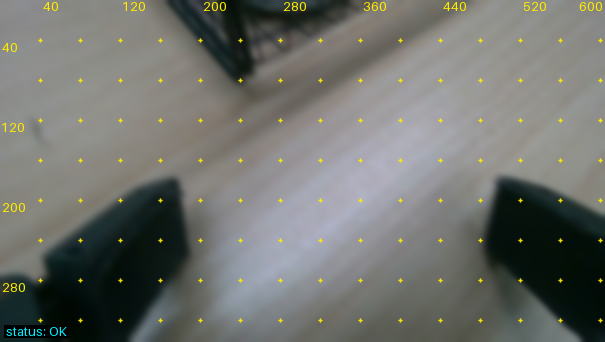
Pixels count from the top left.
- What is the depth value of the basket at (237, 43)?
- Somewhere near 10.2 cm.
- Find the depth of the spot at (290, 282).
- Around 9.2 cm.
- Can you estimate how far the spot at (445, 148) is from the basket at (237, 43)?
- My estimate is 8.1 cm.
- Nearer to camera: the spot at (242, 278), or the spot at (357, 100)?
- The spot at (242, 278), by the look of it.
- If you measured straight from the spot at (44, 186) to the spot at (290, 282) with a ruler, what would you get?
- About 9.1 cm apart.
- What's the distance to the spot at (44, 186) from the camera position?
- The spot at (44, 186) sits about 10.6 cm away.
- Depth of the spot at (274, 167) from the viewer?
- Its depth is about 10.8 cm.
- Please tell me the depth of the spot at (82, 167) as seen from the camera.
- 10.9 cm from the camera.
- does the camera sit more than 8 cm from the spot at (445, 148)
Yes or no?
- yes
